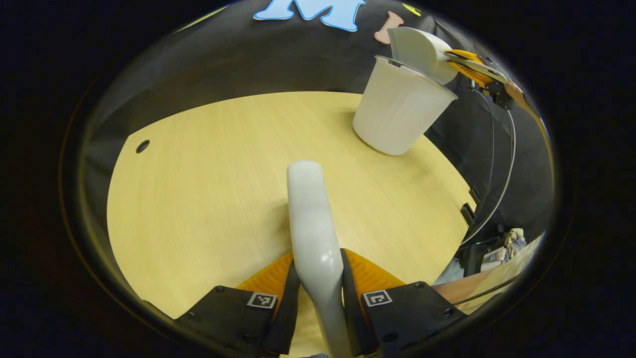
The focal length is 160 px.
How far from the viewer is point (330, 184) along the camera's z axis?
0.281m

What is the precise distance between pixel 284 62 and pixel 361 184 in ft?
1.485

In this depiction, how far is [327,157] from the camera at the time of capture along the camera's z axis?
319 millimetres

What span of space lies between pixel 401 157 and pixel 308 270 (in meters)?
0.391

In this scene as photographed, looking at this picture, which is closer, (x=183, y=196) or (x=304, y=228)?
(x=304, y=228)

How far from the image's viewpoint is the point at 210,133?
0.292 meters

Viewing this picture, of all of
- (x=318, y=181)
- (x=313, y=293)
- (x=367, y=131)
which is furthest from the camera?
(x=367, y=131)

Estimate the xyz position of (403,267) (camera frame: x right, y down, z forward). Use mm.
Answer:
(148, 170, 208)

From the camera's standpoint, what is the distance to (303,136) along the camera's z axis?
1.118 ft

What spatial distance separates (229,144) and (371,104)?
32.0 centimetres

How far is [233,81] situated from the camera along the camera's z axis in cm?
33.1

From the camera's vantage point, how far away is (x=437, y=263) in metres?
0.215

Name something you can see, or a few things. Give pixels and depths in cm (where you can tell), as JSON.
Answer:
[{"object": "dustpan", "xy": [420, 52]}, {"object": "bin", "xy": [397, 112], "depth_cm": 26.4}]

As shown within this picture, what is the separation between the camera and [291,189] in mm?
144

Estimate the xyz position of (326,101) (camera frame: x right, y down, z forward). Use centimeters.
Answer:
(3.1, -30.5, 47.2)

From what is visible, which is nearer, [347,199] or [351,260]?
[351,260]

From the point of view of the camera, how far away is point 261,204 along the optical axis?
0.755 ft

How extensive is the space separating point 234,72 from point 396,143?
0.493m
